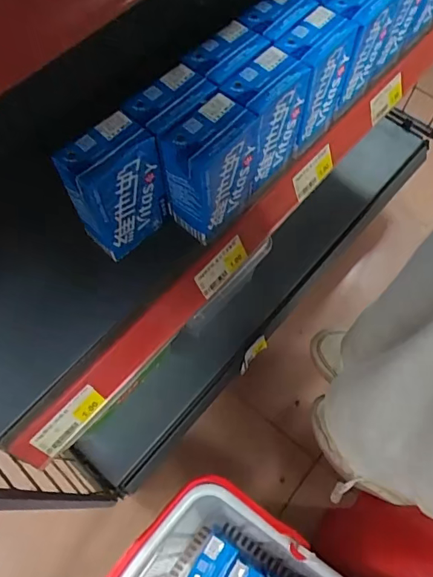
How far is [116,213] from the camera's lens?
35.9 cm

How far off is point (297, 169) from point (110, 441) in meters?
0.409

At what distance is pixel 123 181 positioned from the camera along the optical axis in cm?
34.1

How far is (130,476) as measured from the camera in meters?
0.592

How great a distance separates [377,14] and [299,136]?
11.5 cm

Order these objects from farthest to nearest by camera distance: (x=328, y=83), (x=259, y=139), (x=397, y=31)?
(x=397, y=31) > (x=328, y=83) > (x=259, y=139)

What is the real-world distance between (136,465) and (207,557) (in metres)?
0.143

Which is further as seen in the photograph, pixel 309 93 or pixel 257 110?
pixel 309 93

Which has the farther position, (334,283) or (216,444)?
(334,283)

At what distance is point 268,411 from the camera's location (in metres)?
0.761

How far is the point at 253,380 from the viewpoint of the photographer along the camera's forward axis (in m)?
0.773

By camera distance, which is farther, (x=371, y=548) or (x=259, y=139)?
(x=371, y=548)

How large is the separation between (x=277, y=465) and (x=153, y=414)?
9.59 inches

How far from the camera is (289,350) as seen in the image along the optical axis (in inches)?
31.06

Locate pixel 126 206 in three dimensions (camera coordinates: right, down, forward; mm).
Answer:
(-72, -65, 363)

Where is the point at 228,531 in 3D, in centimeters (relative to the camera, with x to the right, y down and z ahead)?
(1.7, 35.2, 66.2)

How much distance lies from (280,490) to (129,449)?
263mm

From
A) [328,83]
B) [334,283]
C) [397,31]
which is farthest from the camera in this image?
[334,283]

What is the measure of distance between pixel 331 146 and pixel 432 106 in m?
0.388

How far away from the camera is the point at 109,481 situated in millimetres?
580

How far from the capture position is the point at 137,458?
0.599m

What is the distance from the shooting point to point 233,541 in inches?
26.00

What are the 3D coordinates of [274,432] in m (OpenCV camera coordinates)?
(0.095, 0.236, 0.748)
